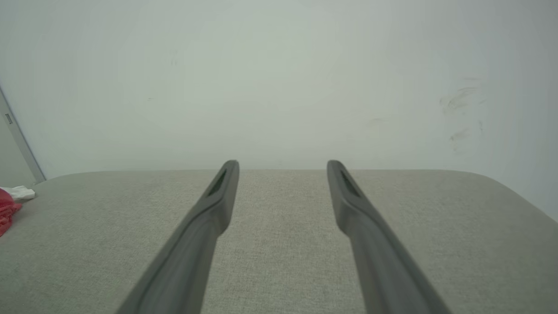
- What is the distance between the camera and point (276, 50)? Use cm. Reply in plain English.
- Point (276, 50) sits 55.8cm from the camera.
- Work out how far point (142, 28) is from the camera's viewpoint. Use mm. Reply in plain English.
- Measured from the camera, point (142, 28) is 587mm away.
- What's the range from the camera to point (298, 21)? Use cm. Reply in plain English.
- Along the camera's viewing axis, point (298, 21) is 52.6cm out.
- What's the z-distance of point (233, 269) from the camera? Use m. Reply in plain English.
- The camera sees point (233, 269) at a depth of 0.261m.
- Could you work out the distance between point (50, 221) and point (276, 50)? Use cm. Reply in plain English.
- The distance of point (50, 221) from point (276, 50) is about 57.8cm.
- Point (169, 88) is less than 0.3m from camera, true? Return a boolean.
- False
